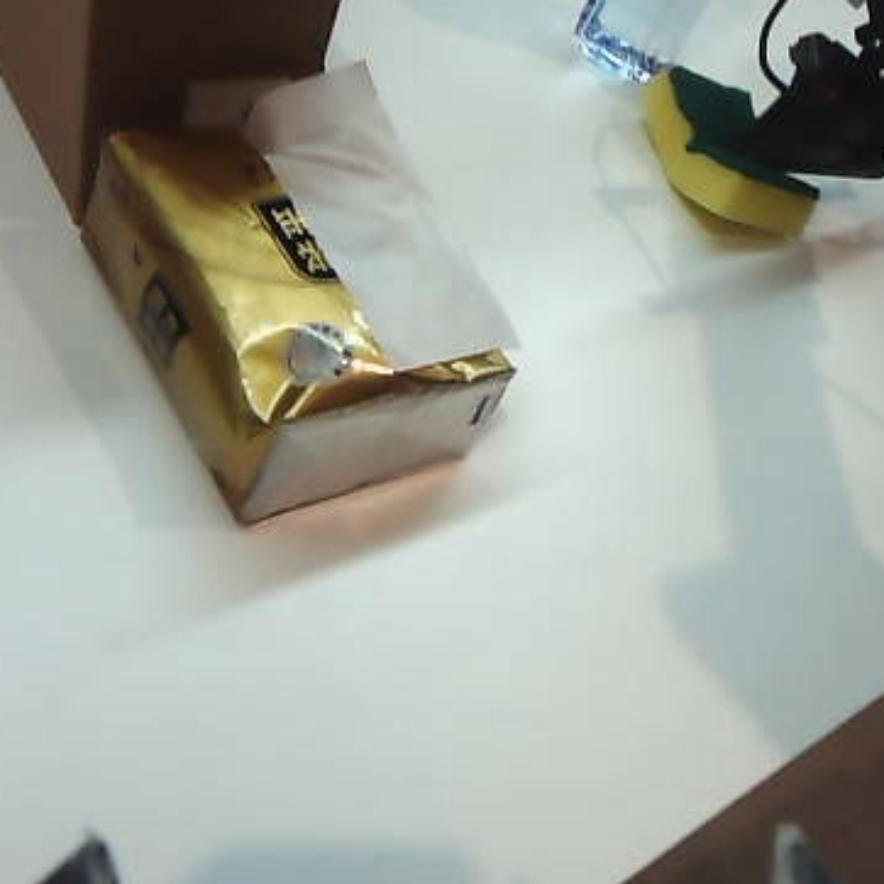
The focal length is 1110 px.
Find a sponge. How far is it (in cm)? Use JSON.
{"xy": [694, 113], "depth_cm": 59.2}
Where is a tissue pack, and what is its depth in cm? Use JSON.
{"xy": [294, 406], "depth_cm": 34.9}
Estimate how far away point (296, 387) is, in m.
0.35
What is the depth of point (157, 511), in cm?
37.2
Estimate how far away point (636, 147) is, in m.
0.61
